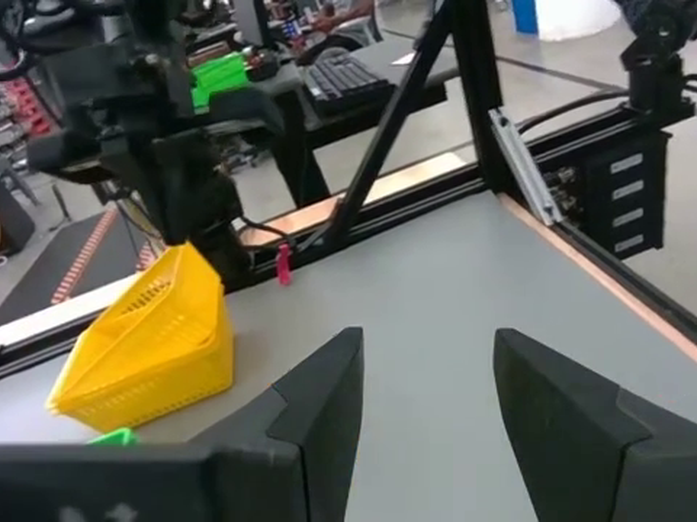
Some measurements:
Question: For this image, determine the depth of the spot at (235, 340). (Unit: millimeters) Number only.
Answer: 519

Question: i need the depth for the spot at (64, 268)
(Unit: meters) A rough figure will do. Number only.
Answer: 3.26

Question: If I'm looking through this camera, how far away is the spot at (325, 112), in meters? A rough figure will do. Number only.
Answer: 0.93

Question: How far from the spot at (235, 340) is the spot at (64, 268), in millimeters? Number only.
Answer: 3250

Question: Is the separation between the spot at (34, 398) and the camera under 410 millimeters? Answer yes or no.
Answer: No.

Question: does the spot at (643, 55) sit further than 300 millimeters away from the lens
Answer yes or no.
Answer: Yes.

